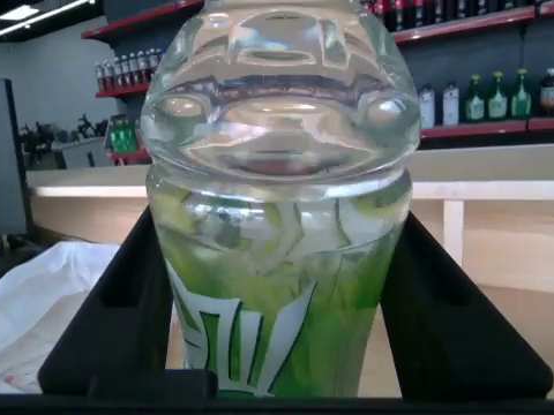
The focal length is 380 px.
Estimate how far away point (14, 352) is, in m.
0.503
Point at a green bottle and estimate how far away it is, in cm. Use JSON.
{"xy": [519, 93], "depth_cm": 156.4}
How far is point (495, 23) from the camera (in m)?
1.521
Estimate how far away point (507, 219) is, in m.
0.449
